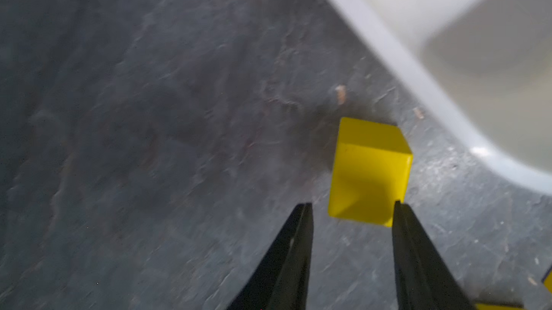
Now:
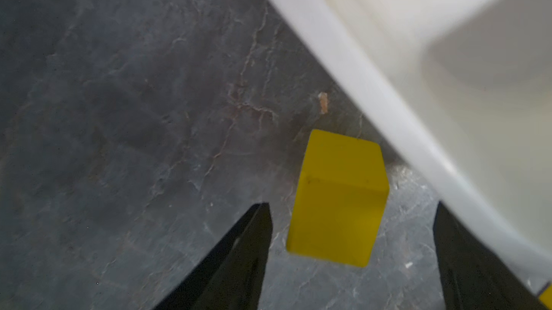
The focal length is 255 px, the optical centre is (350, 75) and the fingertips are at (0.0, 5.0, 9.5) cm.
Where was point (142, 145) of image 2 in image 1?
[187, 138]
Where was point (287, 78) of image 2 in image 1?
[310, 74]
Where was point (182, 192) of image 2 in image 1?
[220, 180]
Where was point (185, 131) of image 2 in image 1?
[224, 124]
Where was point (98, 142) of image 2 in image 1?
[151, 136]
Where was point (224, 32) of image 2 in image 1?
[259, 38]
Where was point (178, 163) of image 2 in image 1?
[217, 153]
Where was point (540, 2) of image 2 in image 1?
[518, 0]
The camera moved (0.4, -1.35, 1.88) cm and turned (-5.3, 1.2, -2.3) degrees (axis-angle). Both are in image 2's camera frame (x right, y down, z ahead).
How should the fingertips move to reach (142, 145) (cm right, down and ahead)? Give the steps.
Match in image 1: (187, 138)
Lens distortion: small
Corrected for the turn = (187, 138) rotated by (5.3, -1.2, 2.3) degrees = (180, 108)
Parallax in x = 180 - 142 = 38 px
Pixels from centre = 180 - 350 = -170 px
Depth = (focal length · move right - pixels from centre · move ahead) / parallax = (255 · 0.4 - (-170) · 1.88) / 38 = (102 - (-319.6)) / 38 = 421.6 / 38 = 11.1 cm
Right of the camera ≈ -9.1 cm
Down from the camera ≈ 2.8 cm
Offset = (right, down, depth) - fingertips = (-9.1, 2.8, 11.1) - (0.0, 5.0, 9.5) = (-9.1, -2.2, 1.6) cm
Between the fingers? no
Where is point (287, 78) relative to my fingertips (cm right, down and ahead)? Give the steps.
Match in image 1: (310, 74)
Lens distortion: small
Corrected for the turn = (310, 74) rotated by (5.3, -1.2, 2.3) degrees = (305, 49)
Parallax in y = 49 - 78 = -29 px
Pixels from centre = 49 - 75 = -26 px
Depth = (focal length · move down - pixels from centre · move ahead) / parallax = (255 · (-1.35) - (-26) · 1.88) / (-29) = (-344.25 - (-48.88)) / (-29) = -295.37 / (-29) = 10.2 cm
Right of the camera = (x - centre x) · depth / focal length = (287 - 350) · 10.2 / 255 = -2.5 cm
Down from the camera = (y - centre y) · depth / focal length = (78 - 75) · 10.2 / 255 = 0.1 cm
Offset = (right, down, depth) - fingertips = (-2.5, 0.1, 10.2) - (0.0, 5.0, 9.5) = (-2.5, -4.9, 0.7) cm
Between the fingers? no
